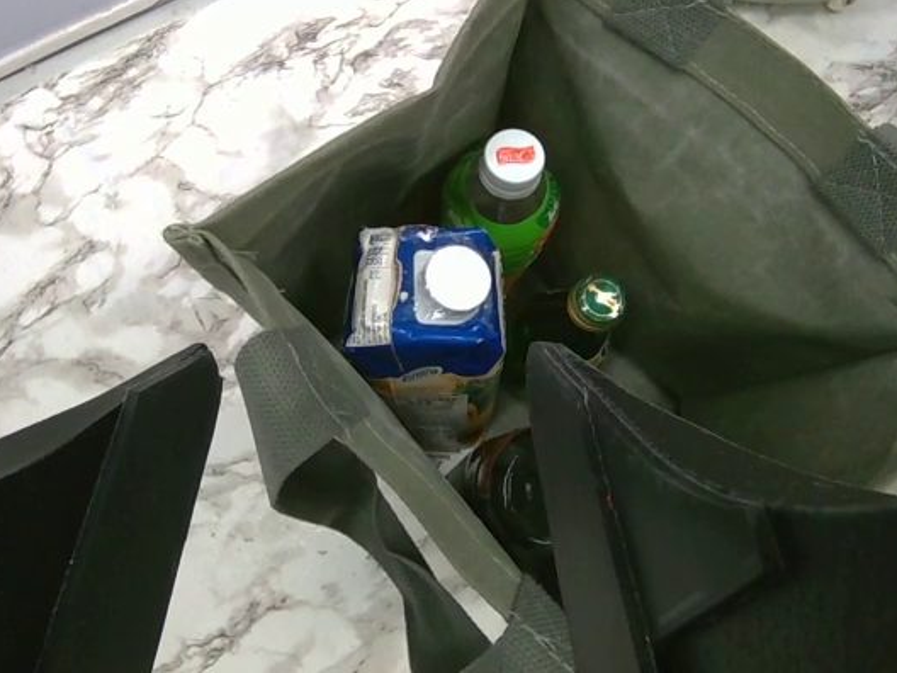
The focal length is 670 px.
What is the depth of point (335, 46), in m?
0.59
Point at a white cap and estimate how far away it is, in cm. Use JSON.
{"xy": [513, 158], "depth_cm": 31.9}
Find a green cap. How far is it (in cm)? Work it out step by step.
Location: (595, 306)
Opposite edges: (576, 284), (616, 324)
Apparent span = sqrt((616 - 576)^2 + (324 - 284)^2) = 57 px
Actual span: about 2.8 cm
Depth = focal length * actual span / apparent span = 670 * 2.8 / 57 = 32.9 cm
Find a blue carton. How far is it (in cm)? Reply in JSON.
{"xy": [428, 316], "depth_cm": 28.2}
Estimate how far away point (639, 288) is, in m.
0.38
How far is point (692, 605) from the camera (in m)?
0.07
